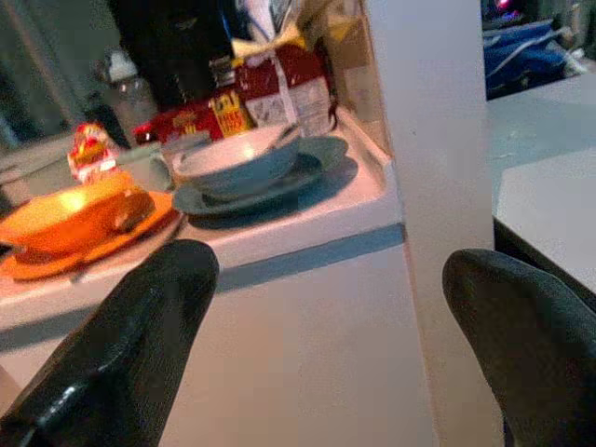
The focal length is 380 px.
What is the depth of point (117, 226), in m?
0.515
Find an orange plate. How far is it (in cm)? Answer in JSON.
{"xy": [32, 269], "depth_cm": 46.2}
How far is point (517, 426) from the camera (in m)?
0.075
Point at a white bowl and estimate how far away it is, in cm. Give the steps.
Pixel: (237, 167)
Endpoints: (189, 182), (298, 146)
Span in the image = √((298 - 189)² + (182 - 146)²) = 115 px
Actual span ≈ 12.4 cm
Depth = focal length × actual span / span in the image = 380 × 12.4 / 115 = 41.0 cm
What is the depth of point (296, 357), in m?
0.486
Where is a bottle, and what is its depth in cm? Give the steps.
Pixel: (131, 98)
Endpoints: (111, 105), (149, 87)
Span in the image = √((149 - 111)² + (105 - 87)²) = 42 px
Actual span ≈ 8.6 cm
Depth = focal length × actual span / span in the image = 380 × 8.6 / 42 = 77.8 cm
